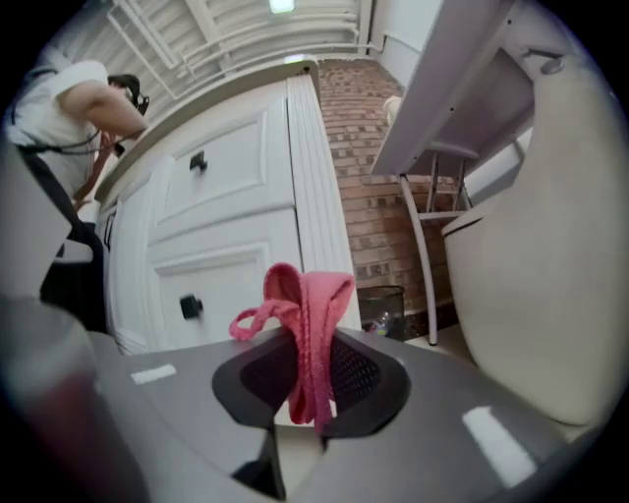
How far does the surface at (365, 228) sit from the brick wall at (370, 156)? Answer in cm. Reply in plain English. Estimated: 41.4 cm.
How far does the cabinet at (236, 206) sit from the cloth at (306, 325)? Answer in cm. Reply in plain English. Estimated: 15.6 cm.
How far does the surface at (210, 138) sit from the surface at (322, 350)? Answer in cm. Reply in plain English. Estimated: 34.7 cm.
How far does the surface at (419, 302) sit from the surface at (433, 321)? Answer in cm. Reply in plain English. Estimated: 13.7 cm.
